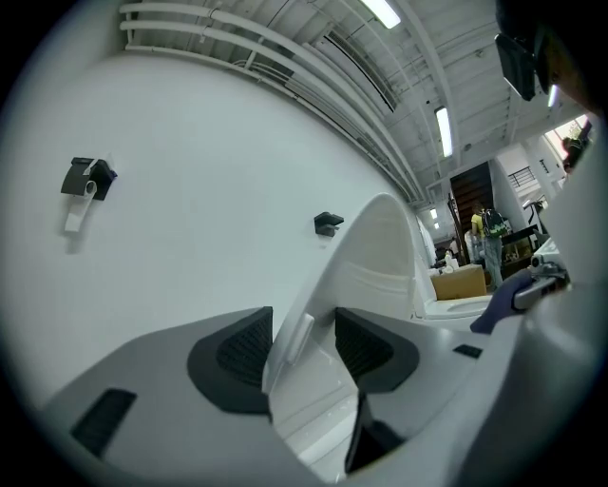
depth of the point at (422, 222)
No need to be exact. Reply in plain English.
The distance from the camera to the point at (422, 222) is 4.4 meters.
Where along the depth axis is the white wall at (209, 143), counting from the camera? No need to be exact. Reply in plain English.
The distance between the lens and the white wall at (209, 143) is 0.5 meters.
